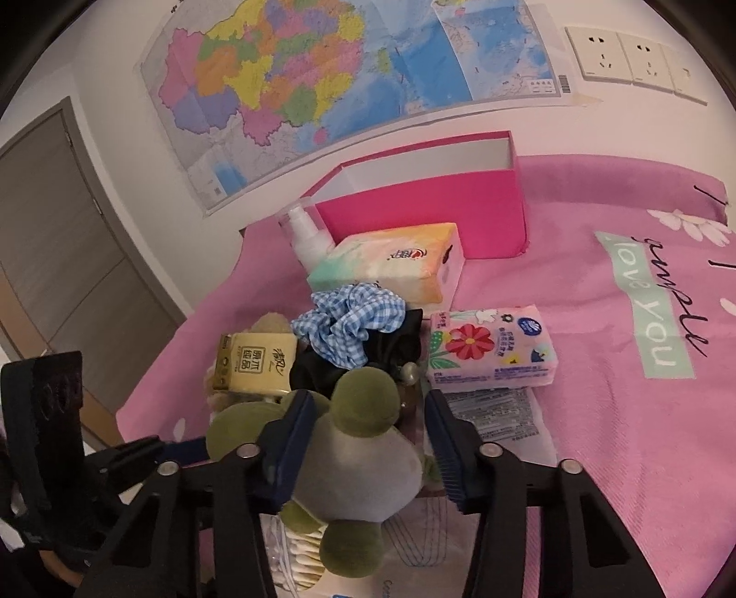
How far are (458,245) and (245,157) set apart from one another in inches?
21.45

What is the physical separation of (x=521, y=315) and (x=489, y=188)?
0.125 meters

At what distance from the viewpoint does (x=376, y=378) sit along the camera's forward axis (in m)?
0.122

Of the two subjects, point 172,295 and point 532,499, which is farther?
point 172,295

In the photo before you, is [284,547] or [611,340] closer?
[284,547]

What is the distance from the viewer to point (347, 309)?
194 mm

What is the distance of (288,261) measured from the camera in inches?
18.86

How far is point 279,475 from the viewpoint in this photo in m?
0.071

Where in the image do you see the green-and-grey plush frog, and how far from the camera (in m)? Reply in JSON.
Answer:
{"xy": [354, 465], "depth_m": 0.102}

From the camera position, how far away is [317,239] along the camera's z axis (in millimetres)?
284

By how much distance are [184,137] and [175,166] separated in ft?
0.432

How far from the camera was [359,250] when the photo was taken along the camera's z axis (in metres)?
0.255

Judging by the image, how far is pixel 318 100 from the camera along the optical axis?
0.375 metres

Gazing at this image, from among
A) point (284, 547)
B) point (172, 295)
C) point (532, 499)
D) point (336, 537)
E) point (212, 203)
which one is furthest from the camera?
point (172, 295)

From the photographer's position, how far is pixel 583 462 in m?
0.105

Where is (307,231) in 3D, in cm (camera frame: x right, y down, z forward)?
(-6.5, -9.6, 27.9)

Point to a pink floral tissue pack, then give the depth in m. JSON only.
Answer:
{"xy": [492, 350], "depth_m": 0.143}

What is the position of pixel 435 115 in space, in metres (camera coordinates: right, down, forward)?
(0.099, -0.314, 0.334)

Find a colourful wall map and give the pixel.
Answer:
(331, 74)

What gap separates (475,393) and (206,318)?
18.43 inches
